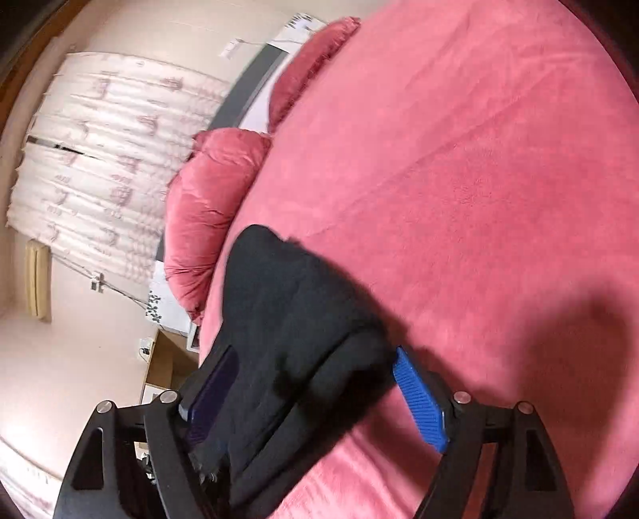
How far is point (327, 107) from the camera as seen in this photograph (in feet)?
1.51

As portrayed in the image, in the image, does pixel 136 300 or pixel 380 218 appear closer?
pixel 380 218

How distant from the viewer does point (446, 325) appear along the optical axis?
123 mm

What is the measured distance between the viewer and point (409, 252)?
6.39 inches

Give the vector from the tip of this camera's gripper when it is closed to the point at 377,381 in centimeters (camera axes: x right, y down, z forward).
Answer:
(3.6, 2.4, 0.2)

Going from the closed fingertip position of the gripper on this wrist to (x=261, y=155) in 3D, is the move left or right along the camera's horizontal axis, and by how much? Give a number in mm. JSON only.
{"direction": "left", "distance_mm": 239}

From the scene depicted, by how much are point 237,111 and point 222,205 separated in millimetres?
1076

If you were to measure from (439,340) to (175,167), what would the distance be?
1.99 meters

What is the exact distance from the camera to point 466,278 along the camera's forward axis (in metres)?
0.12

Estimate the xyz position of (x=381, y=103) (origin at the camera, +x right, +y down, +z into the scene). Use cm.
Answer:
(8.9, -23.1, 25.6)

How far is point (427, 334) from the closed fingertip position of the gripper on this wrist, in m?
0.07

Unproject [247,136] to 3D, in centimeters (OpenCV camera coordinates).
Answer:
(-31.5, -66.9, 99.0)

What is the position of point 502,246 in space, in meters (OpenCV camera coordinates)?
(0.102, -0.018, 0.104)

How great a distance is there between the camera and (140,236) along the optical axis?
1571mm

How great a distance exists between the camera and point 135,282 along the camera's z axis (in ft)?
5.40

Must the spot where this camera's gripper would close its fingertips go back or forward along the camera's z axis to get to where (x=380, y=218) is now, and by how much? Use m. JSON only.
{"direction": "forward", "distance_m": 0.072}

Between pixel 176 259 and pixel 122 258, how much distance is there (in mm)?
1100

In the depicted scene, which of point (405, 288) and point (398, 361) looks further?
point (405, 288)

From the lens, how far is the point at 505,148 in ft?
0.35

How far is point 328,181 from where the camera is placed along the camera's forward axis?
0.31m

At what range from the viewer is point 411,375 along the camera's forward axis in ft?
0.32

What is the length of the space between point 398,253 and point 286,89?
1332mm

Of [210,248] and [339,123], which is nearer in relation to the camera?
[339,123]

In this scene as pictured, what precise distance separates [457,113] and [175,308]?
211.3 cm

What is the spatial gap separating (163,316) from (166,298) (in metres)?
0.17

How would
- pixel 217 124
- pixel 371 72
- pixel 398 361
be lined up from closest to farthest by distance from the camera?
pixel 398 361 < pixel 371 72 < pixel 217 124

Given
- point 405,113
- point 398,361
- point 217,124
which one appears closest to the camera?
point 398,361
